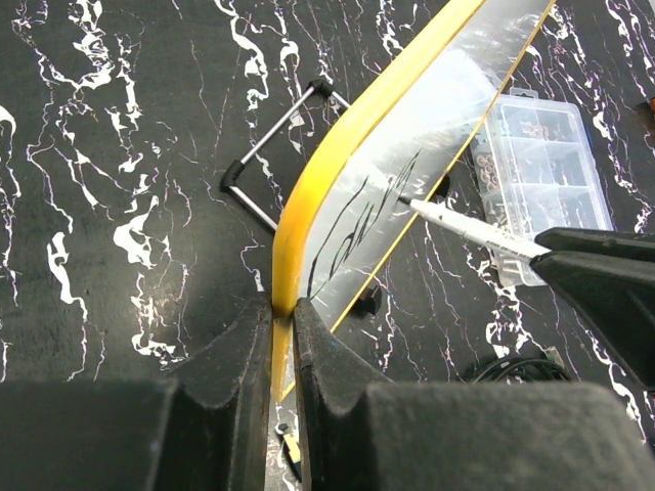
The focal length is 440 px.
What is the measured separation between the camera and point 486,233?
0.22 meters

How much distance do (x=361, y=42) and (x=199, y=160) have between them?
0.23m

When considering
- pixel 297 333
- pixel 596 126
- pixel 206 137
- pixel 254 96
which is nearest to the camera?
pixel 297 333

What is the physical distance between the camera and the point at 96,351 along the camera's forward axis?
0.29 m

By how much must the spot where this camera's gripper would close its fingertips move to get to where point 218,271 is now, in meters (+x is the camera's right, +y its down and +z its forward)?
(-0.072, 0.002, 0.198)

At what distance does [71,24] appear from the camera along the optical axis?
13.56 inches

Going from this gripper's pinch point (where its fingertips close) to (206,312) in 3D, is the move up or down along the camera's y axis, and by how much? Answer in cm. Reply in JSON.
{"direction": "down", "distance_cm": 3.3}

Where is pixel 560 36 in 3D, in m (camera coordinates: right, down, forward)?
(0.316, -0.286, 0.630)

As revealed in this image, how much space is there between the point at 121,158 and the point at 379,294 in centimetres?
24.4

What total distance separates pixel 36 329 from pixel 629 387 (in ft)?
1.92

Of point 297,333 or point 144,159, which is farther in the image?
point 144,159

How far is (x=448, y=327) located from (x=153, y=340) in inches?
10.54

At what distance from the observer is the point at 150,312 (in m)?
0.32

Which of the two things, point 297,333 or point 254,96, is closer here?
point 297,333

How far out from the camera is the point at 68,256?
0.30 meters

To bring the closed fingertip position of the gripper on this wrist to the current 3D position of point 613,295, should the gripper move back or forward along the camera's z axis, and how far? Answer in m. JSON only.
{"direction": "forward", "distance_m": 0.056}

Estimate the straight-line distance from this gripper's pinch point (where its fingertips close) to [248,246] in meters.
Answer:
0.22

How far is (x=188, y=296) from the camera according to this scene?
13.07 inches

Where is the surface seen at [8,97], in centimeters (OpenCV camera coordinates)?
(-23.9, -11.1, 31.0)

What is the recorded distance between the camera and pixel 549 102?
513mm

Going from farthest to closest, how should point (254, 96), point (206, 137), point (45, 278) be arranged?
point (254, 96) → point (206, 137) → point (45, 278)

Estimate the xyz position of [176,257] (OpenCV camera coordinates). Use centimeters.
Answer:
(-11.8, 0.9, 33.5)

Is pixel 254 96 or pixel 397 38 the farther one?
pixel 397 38

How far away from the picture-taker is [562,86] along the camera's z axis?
60.2 centimetres

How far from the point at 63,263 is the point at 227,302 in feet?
0.40

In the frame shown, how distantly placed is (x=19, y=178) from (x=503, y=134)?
17.58 inches

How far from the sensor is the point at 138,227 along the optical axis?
1.076 feet
